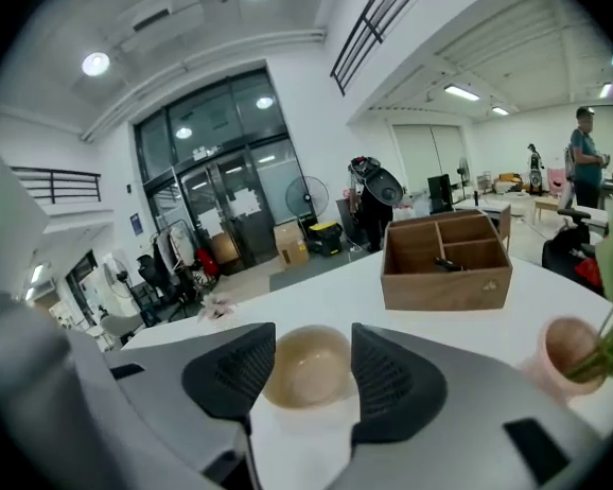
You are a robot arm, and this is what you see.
Question: From this vantage point, how far off is pixel (290, 250)?
Answer: 2.86 m

Question: More than 6 m between the camera and pixel (269, 110)?
Answer: no

Question: What depth does the camera see pixel (216, 152) at?
Answer: 3.03 m

Question: So how far away from us is pixel (316, 250) in this picture?
Answer: 3.19 m

Question: Say whether pixel (197, 118) is located less than 2 m from the camera that shot this.
Answer: no

Question: Estimate depth: pixel (313, 191).
Answer: 3.35 m

Question: What is the distance between pixel (316, 250) and pixel (290, 250), measured point to point?
Answer: 0.60 m

Question: How far is pixel (197, 118) away from pixel (313, 191)?
Answer: 3.43 m

